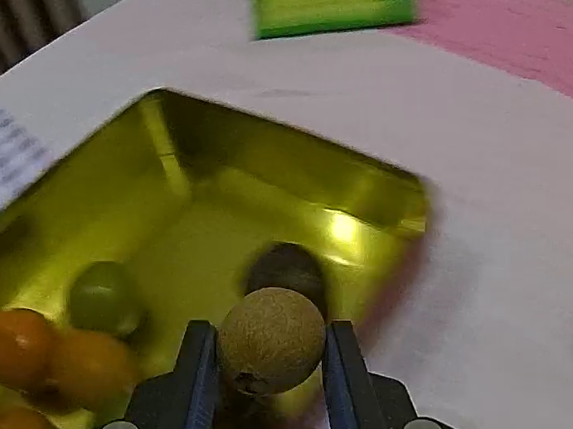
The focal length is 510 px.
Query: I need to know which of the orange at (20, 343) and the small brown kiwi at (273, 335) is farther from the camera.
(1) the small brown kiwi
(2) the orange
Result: 2
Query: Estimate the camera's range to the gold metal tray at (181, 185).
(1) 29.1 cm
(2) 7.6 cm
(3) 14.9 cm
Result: 1
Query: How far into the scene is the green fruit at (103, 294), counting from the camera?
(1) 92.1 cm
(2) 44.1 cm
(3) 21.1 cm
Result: 3
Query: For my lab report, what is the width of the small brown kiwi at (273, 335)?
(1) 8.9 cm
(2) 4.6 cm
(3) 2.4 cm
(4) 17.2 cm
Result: 3
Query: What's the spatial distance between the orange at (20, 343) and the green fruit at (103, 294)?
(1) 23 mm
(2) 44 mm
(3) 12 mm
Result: 2
